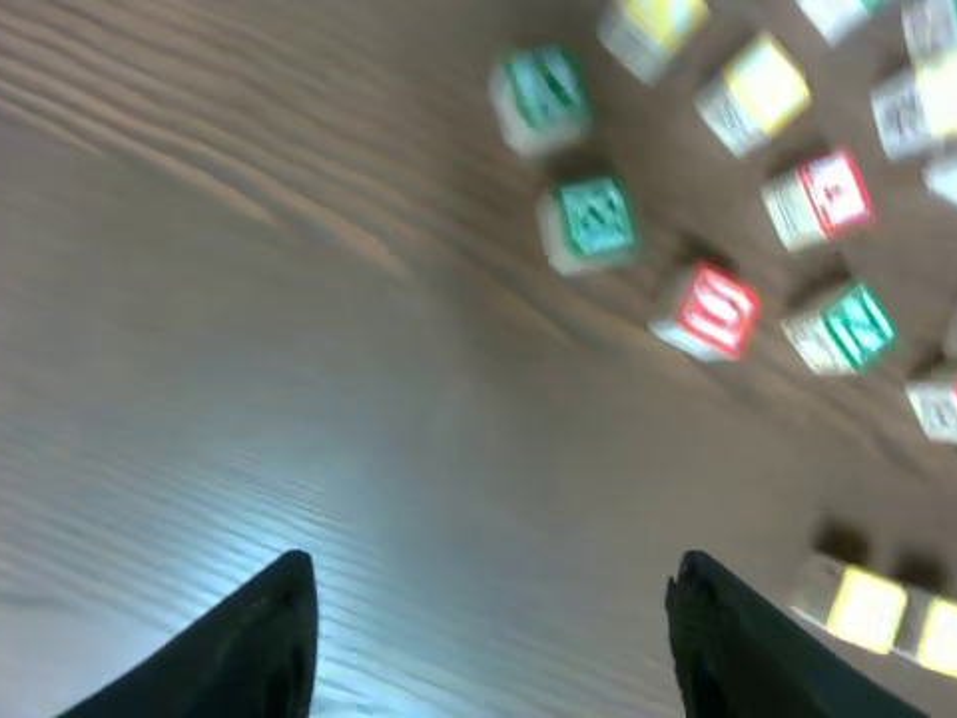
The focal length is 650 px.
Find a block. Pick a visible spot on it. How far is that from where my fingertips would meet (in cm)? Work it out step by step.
Where the fingertips would meet: pixel (482, 589), depth ~ 9.5 cm
Block: pixel (756, 96), depth ~ 28.5 cm
Forward = object depth - fingertip depth = 28.5 - 9.5 = 19.0 cm
Right of the fingertips ~ 11.9 cm
Down from the fingertips ~ -15.0 cm
Straight-line distance = sqrt(forward**2 + right**2 + down**2) = sqrt(19.0**2 + 11.9**2 + (-15.0)**2) = 27.0 cm
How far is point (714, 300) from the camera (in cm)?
27.9
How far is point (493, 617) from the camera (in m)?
0.292
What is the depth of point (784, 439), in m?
0.314
